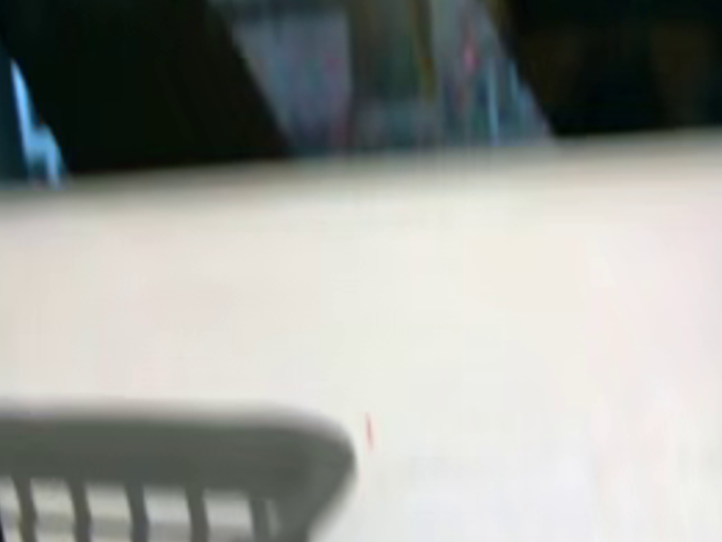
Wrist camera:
Of pixel x=145, y=454 and pixel x=48, y=275, the shallower in depth is pixel x=145, y=454.
Of pixel x=37, y=228 and pixel x=538, y=12, the shallower in depth is pixel x=538, y=12.
The photo places pixel x=228, y=139 at a depth of 27.6 inches.
The depth of pixel x=507, y=330 is 26.4 inches.
The depth at pixel x=540, y=496 is 27.4 inches.
The 3D distance between pixel x=48, y=275 and pixel x=228, y=139 comes to 7.3 inches.
